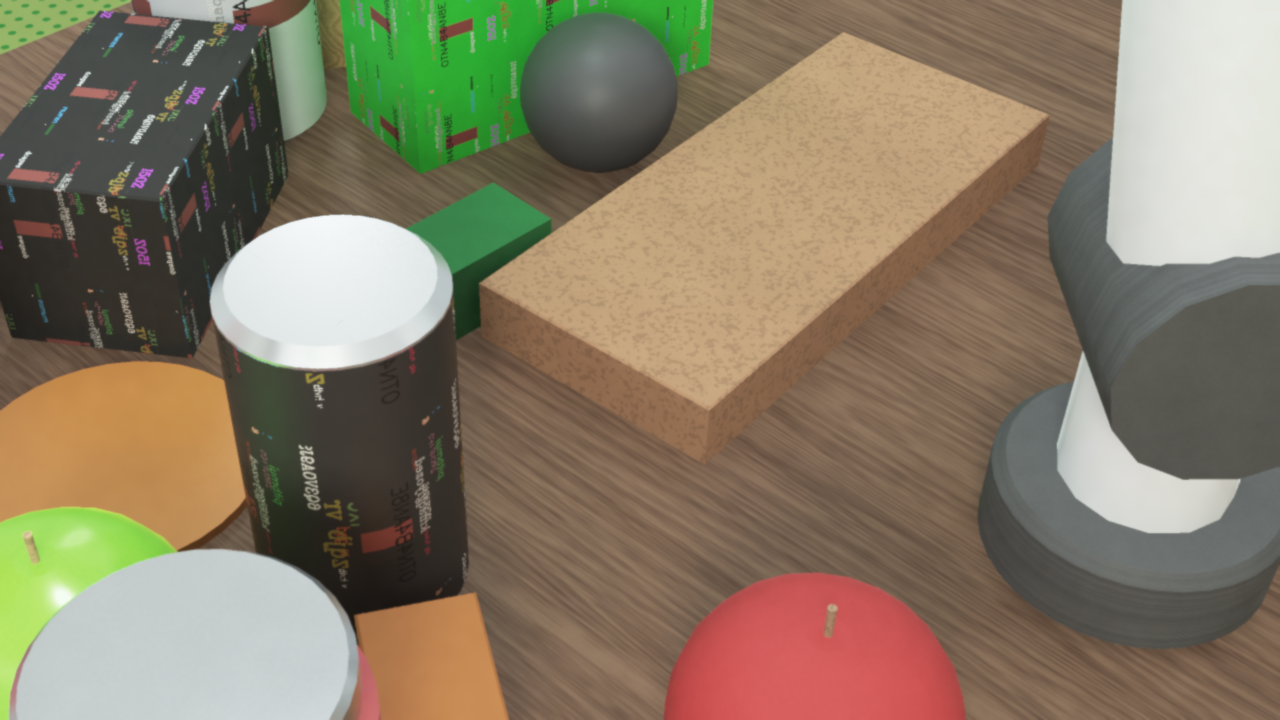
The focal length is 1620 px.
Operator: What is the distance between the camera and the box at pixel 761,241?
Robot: approximately 622 mm
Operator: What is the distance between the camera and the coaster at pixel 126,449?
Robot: approximately 560 mm
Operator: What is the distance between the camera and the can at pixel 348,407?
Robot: approximately 434 mm
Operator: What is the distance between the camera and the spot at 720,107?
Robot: approximately 743 mm
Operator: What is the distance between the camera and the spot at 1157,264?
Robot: approximately 443 mm
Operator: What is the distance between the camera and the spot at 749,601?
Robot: approximately 433 mm
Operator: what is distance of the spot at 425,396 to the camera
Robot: approximately 448 mm
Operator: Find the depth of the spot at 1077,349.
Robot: approximately 622 mm
